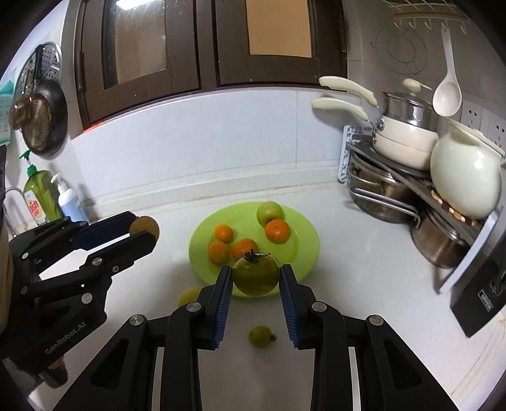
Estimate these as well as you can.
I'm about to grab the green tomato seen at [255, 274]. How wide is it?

2.9 cm

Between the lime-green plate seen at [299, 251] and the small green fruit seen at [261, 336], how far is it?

15.7 cm

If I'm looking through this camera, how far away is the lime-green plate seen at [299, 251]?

31.3 cm

